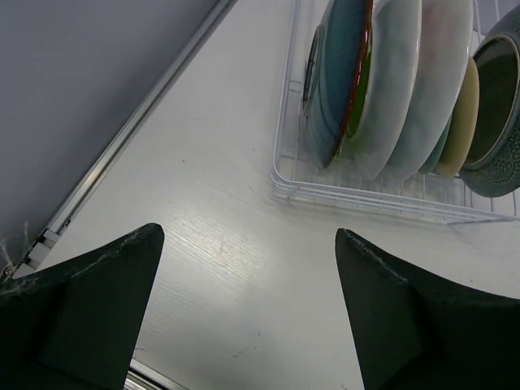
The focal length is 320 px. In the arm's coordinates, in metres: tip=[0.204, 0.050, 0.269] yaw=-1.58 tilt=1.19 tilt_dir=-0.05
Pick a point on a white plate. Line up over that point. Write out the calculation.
White plate: pixel (396, 24)
Going straight down, the gripper lands at: (231, 274)
Offset right in the picture ≈ 0.129 m
Offset up in the picture ≈ 0.199 m
Picture right, in the arm's axes = (cos(yaw), sin(yaw)) = (cos(-1.58), sin(-1.58)) = (-0.009, -1.000)
Picture up, in the arm's axes = (-sin(yaw), cos(yaw)) = (1.000, -0.009)
Move = offset right * picture right + offset up * picture up = 0.129 * (-0.009, -1.000) + 0.199 * (1.000, -0.009) = (0.198, -0.131) m
Target = tip + move = (0.204, 0.050) + (0.198, -0.131) = (0.402, -0.081) m
Length of the move = sqrt(0.198^2 + (-0.131)^2) = 0.237 m
Lined up to begin with (within 0.02 m)? 0.237 >= 0.02, so no
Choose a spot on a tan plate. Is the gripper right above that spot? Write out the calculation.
Tan plate: pixel (461, 133)
Going straight down, the gripper lands at: (231, 274)
Offset right in the picture ≈ 0.243 m
Offset up in the picture ≈ 0.145 m
Picture right, in the arm's axes = (cos(yaw), sin(yaw)) = (cos(-1.58), sin(-1.58)) = (-0.009, -1.000)
Picture up, in the arm's axes = (-sin(yaw), cos(yaw)) = (1.000, -0.009)
Move = offset right * picture right + offset up * picture up = 0.243 * (-0.009, -1.000) + 0.145 * (1.000, -0.009) = (0.143, -0.244) m
Target = tip + move = (0.204, 0.050) + (0.143, -0.244) = (0.347, -0.194) m
Length of the move = sqrt(0.143^2 + (-0.244)^2) = 0.283 m
Lined up (within 0.02 m)? 0.283 >= 0.02, so no
